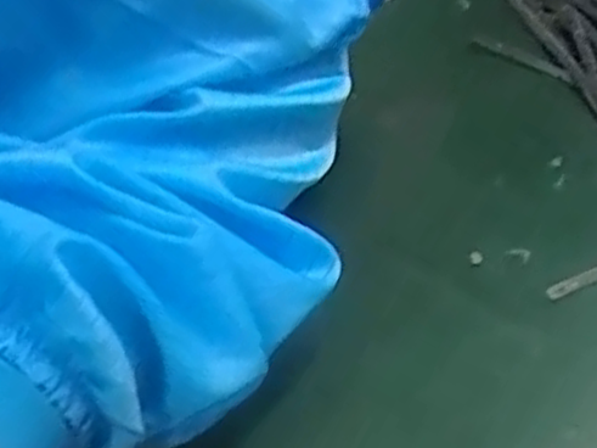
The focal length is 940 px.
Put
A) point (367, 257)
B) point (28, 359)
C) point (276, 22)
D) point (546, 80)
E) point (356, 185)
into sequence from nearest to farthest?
1. point (28, 359)
2. point (276, 22)
3. point (367, 257)
4. point (356, 185)
5. point (546, 80)

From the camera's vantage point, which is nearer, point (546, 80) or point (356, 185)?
point (356, 185)

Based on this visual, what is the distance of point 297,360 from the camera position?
0.278m

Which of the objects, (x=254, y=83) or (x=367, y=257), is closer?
(x=254, y=83)

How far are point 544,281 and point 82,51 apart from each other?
0.500ft

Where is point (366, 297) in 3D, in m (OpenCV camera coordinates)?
(0.022, 0.023, 0.297)

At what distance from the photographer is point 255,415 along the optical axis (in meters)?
0.264

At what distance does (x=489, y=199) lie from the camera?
1.084 ft

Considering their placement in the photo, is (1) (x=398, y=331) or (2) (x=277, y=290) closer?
(2) (x=277, y=290)

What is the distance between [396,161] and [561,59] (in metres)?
0.088

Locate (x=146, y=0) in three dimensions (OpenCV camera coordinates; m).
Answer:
(-0.039, -0.058, 0.244)

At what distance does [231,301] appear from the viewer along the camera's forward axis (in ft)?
0.773

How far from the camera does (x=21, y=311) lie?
21.7 cm

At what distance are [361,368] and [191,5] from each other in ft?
0.373

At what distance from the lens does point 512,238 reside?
1.010 feet

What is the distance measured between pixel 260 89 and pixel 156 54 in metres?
0.031

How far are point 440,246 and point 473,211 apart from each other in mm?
24

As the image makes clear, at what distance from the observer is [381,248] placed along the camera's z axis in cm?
31.3

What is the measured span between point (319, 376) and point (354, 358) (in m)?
0.012

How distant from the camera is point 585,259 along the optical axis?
0.957ft

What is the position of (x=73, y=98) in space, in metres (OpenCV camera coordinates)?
(-0.059, -0.033, 0.252)

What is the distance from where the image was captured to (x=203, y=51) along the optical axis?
257 millimetres

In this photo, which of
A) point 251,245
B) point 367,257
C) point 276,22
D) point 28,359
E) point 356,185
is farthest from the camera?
point 356,185
